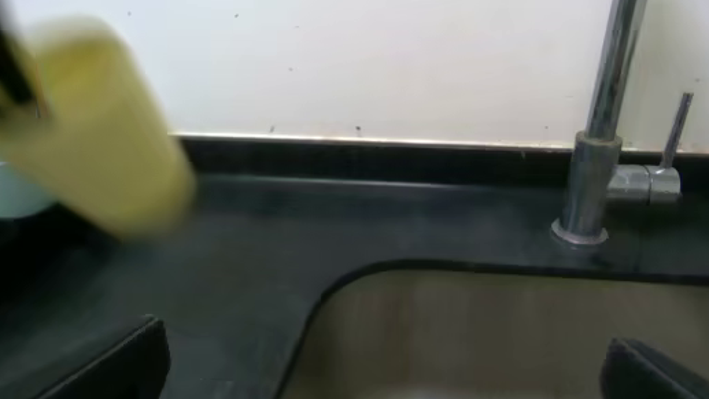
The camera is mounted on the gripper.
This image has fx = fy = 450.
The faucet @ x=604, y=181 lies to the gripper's right.
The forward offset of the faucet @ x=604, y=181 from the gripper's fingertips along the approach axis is 26.8 centimetres.
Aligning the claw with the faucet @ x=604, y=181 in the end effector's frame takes 17.8 centimetres to the right and 9.2 centimetres down.
